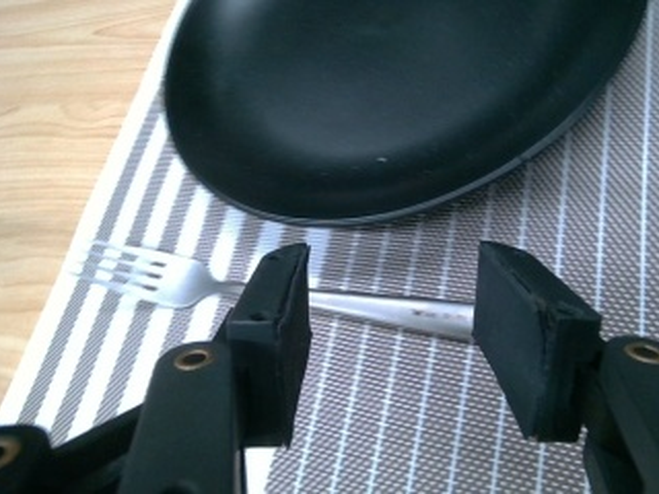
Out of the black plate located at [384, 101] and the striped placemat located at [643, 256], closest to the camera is the striped placemat.
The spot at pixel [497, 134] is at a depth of 16.2 centimeters.
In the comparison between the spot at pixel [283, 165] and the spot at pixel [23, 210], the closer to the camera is the spot at pixel [283, 165].
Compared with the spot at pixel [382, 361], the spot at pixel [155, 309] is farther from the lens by 4.9 centimeters.
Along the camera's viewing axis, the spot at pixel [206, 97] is 22.7 centimeters out.
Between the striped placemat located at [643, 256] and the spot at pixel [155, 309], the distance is 20.0 centimeters.
